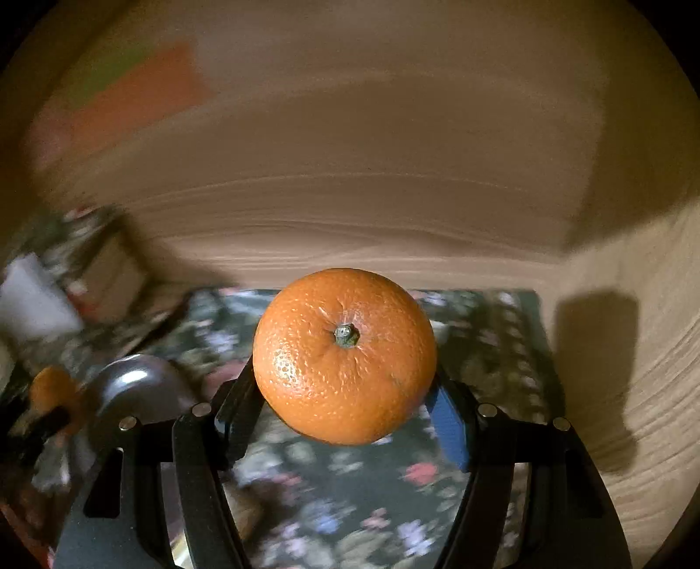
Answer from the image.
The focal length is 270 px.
Check whether the distance from the camera to the surface at (381, 363) is below 160 mm.
Yes

Give the 3D distance separating the surface at (353, 425) and the surface at (343, 507).
141 mm

Which one's nearer, the surface at (393, 444) or the surface at (353, 425)?
The surface at (353, 425)

What's the camera's distance to the surface at (415, 428)?
183 mm

Give me the depth of the surface at (343, 507).
152 mm

